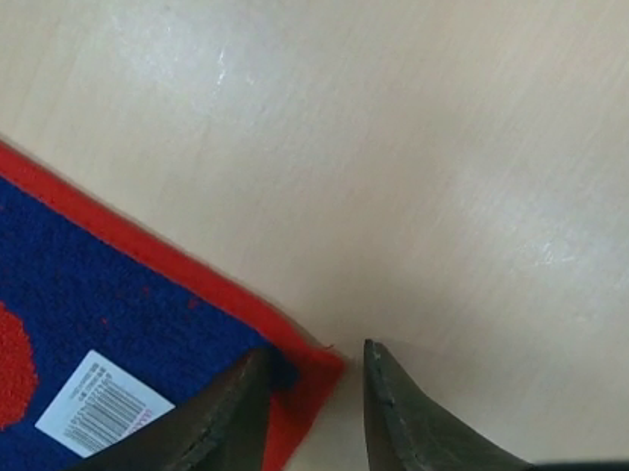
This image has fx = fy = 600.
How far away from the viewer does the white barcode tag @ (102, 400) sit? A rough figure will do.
16 cm.
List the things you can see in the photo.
A blue fabric item with red edging, a white barcode sticker, a pale tabletop and dark gripper fingers are in view.
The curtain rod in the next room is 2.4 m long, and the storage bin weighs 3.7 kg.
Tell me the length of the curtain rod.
The curtain rod is 2.4 m long.
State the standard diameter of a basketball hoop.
18 inches (about 46 cm)
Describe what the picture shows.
Dark gripper fingers are positioned at the corner of a piece of cloth lying on a pale, smooth surface.
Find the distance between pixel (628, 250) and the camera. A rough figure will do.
14 cm.
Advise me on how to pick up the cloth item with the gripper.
Pinch the corner gently but firmly between the fingers, then lift slowly so the fabric doesn't slip.
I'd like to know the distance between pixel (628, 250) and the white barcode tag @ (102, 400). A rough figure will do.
14 cm.
